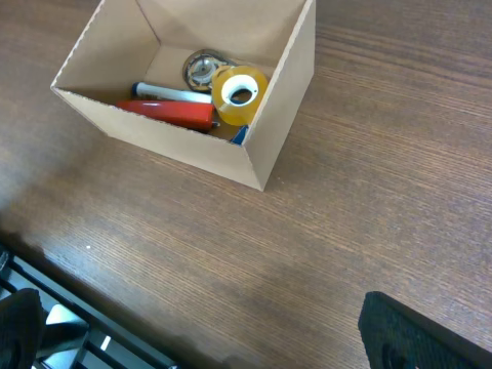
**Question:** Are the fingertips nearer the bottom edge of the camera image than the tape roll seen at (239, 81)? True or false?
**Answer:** true

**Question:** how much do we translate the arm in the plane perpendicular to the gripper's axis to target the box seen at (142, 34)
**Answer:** 69 millimeters left, then 69 millimeters up

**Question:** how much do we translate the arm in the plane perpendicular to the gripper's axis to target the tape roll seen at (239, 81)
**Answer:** 33 millimeters right, then 27 millimeters up

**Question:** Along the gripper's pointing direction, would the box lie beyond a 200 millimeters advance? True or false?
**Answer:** true

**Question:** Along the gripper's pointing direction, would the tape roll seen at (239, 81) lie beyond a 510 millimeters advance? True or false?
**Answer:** false

